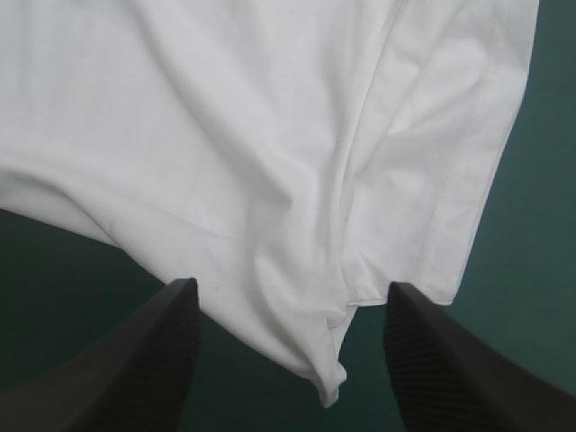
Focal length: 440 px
1. Distance between end-effector fingertips and the T-shirt at (269, 161) (cm)?
approximately 14.7 centimeters
